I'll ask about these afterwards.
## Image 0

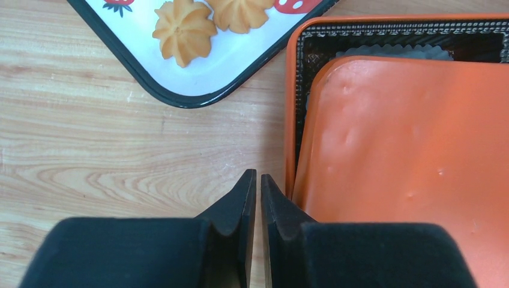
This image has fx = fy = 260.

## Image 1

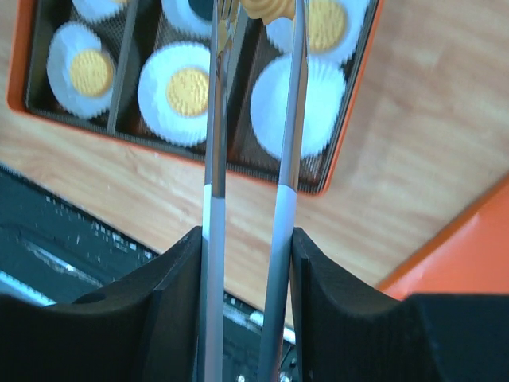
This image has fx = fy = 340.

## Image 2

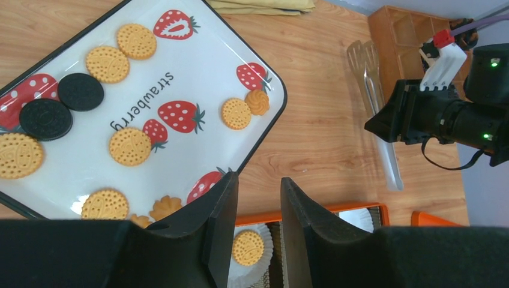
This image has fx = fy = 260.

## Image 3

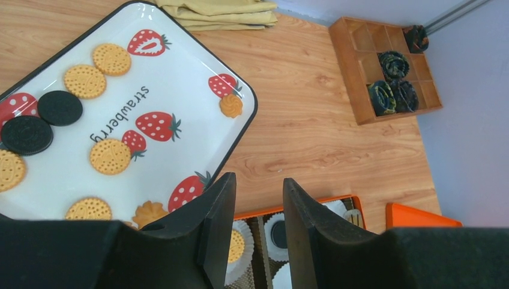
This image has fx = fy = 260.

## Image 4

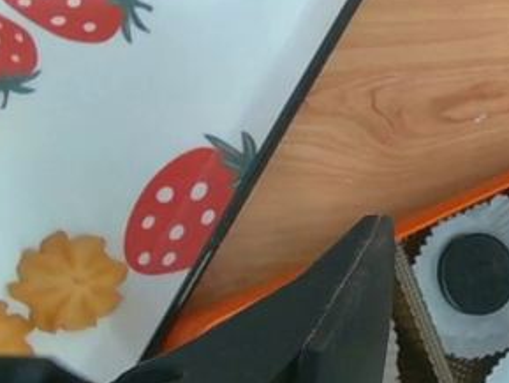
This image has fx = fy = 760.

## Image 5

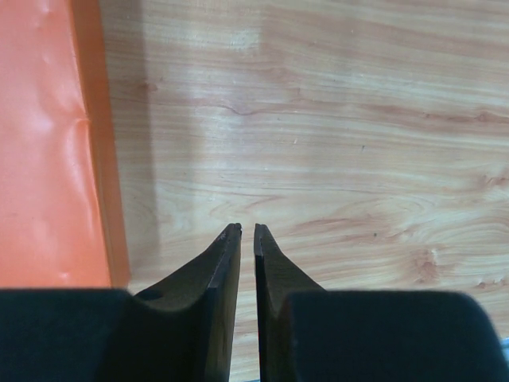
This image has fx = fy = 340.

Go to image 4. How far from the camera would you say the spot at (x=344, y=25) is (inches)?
The camera is 15.9 in from the spot at (x=344, y=25).
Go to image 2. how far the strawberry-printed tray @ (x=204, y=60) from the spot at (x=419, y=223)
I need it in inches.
Around 21.8 in, point to point.
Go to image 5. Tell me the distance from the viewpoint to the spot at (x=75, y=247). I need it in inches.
Depth: 6.4 in.
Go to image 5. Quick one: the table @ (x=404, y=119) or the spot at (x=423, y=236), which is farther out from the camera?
The spot at (x=423, y=236), by depth.
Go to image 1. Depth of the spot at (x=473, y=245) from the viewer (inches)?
That's 12.2 in.
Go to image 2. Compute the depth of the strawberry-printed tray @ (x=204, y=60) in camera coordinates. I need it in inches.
Roughly 15.4 in.
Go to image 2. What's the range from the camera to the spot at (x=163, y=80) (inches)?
It's about 14.1 in away.
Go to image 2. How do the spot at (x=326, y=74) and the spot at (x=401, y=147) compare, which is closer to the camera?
The nearer one is the spot at (x=326, y=74).
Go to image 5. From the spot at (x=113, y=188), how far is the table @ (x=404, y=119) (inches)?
Roughly 8.4 in in a straight line.
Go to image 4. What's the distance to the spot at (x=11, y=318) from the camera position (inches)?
Somewhere near 13.9 in.
